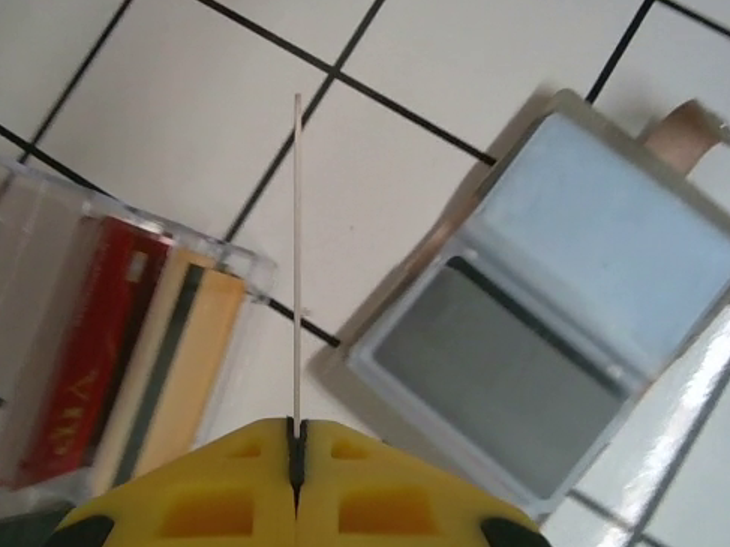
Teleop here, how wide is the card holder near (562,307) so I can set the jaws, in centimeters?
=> 9.6
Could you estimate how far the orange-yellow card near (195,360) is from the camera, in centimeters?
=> 22.6
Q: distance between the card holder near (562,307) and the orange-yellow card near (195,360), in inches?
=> 5.7
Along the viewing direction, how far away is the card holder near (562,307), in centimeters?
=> 23.2
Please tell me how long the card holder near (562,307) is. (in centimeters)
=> 17.0
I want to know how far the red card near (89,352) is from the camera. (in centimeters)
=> 19.2
